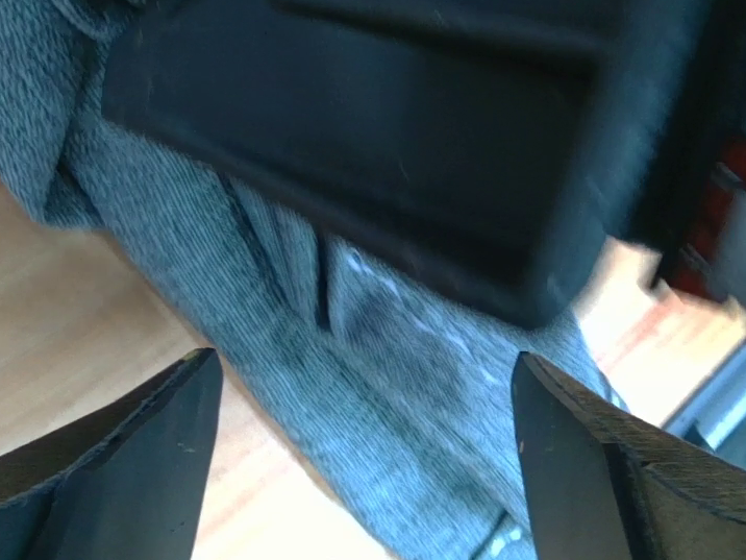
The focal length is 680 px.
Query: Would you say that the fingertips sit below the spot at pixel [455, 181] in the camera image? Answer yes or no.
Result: Yes.
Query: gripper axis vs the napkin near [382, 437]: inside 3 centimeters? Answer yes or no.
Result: no
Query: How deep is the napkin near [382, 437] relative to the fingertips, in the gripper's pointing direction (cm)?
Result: Around 0.7 centimeters forward.
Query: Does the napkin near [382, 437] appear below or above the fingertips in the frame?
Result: The napkin near [382, 437] appears below the fingertips in the frame.
